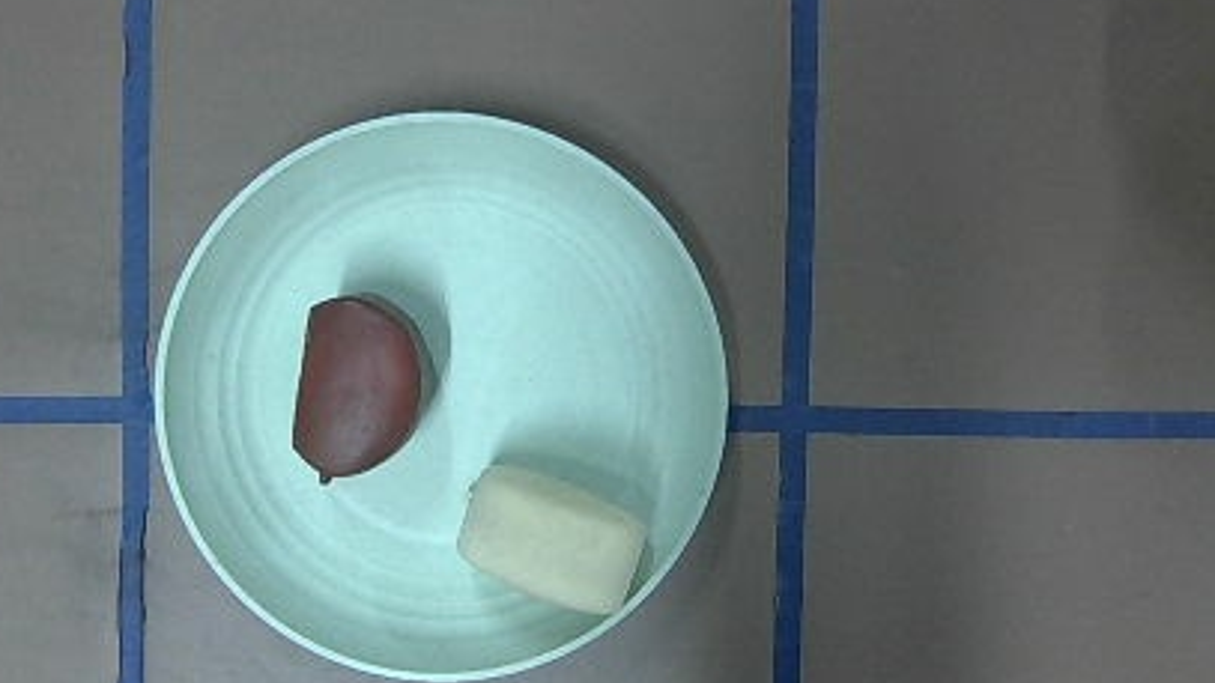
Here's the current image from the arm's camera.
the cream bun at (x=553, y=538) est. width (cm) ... 3.9
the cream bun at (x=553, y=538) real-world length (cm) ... 6.2
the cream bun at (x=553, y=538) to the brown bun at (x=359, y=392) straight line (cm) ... 8.2
